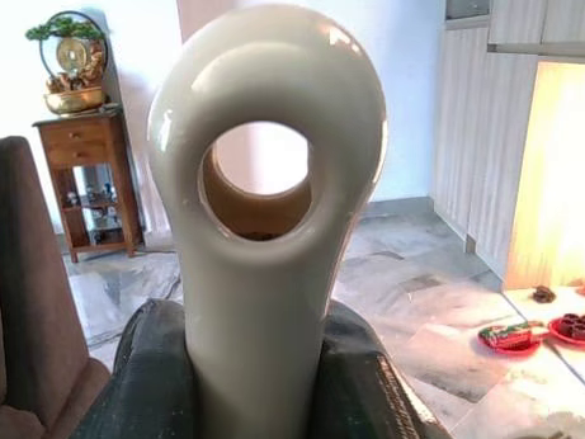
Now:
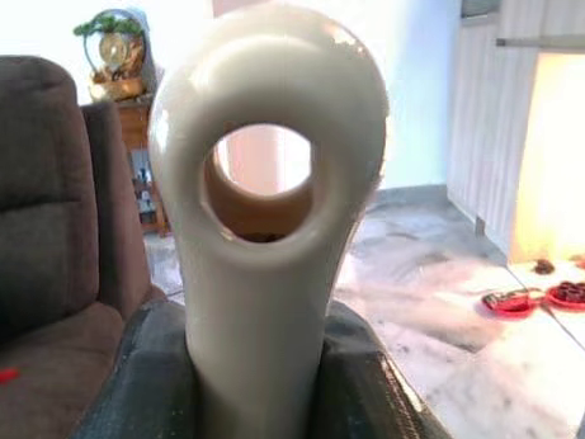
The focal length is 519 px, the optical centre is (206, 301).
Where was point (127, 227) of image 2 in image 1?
[47, 299]
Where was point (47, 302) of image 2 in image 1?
out of view
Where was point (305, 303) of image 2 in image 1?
on the gripper
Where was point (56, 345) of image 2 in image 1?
out of view
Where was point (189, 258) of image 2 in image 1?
moved
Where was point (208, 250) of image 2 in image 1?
moved
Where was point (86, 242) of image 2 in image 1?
out of view
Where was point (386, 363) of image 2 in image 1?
on the gripper
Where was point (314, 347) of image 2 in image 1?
on the gripper
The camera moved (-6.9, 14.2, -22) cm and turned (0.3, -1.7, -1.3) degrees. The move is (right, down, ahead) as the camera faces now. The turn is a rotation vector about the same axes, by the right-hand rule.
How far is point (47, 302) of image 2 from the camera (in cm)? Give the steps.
Match in image 1: out of view, so can't triangulate
Depth ≈ 85.3 cm
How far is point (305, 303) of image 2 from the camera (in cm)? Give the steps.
Match in image 1: it moves with the camera, so can't triangulate
Depth ≈ 6.6 cm
